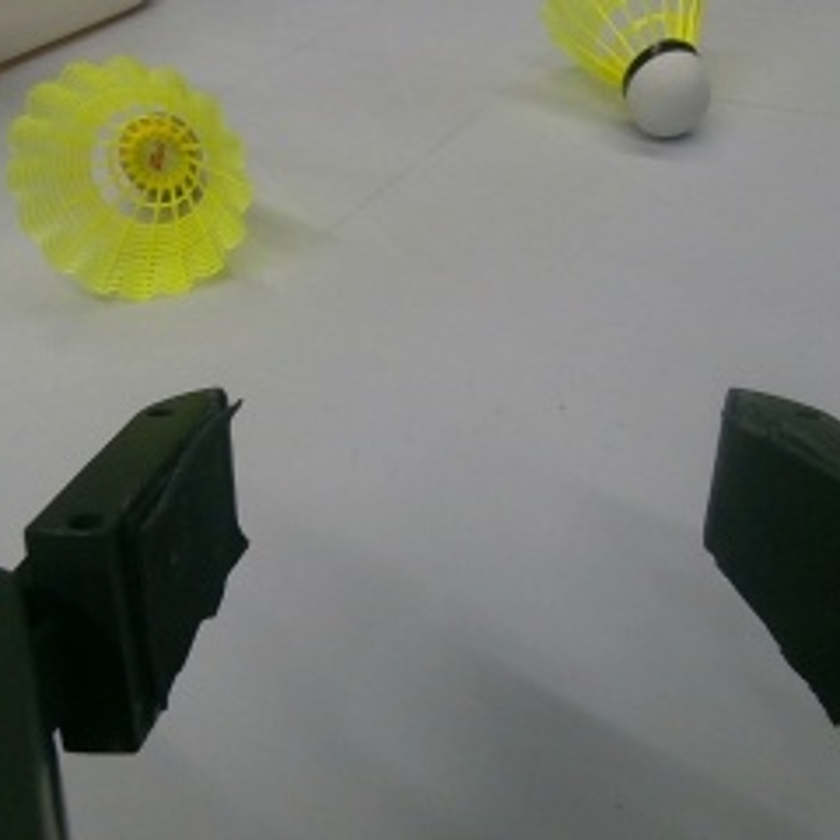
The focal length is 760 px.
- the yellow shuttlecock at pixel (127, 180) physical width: 6.3 centimeters
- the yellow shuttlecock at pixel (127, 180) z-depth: 24.6 centimeters
